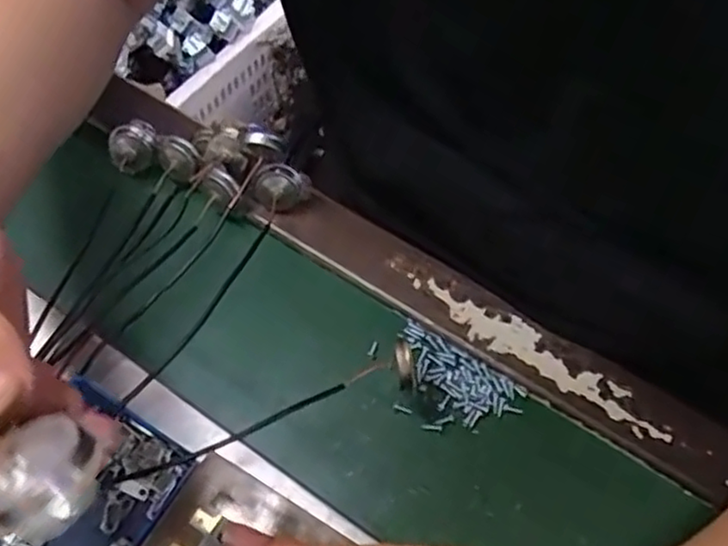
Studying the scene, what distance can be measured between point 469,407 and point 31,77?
25.6cm

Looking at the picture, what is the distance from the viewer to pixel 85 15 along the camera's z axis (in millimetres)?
357

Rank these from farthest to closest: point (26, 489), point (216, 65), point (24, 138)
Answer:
point (216, 65) → point (24, 138) → point (26, 489)

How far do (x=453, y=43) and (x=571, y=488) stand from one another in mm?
223

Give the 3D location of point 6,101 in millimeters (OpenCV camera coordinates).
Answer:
(-152, -73, 292)

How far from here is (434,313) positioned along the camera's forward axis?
35.9cm

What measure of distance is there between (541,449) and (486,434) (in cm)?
2.7

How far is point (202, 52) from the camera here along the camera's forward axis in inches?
41.63

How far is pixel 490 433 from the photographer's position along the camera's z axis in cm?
33.1

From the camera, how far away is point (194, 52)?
1046mm

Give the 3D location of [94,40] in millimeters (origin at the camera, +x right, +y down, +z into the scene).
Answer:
(-142, -122, 363)

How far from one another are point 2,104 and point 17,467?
206 mm

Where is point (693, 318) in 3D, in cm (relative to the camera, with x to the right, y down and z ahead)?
(15.7, 2.2, 32.6)

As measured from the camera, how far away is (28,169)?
0.985 feet

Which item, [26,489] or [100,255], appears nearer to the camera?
[26,489]

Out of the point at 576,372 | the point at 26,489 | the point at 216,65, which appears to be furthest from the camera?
the point at 216,65

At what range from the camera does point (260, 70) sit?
3.784 ft

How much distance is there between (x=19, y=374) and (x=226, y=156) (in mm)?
221

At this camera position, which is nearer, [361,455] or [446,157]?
[361,455]

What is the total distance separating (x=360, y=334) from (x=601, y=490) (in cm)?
13.8

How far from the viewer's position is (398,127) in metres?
0.36

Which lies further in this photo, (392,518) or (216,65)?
(216,65)

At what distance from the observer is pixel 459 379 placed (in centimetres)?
34.1
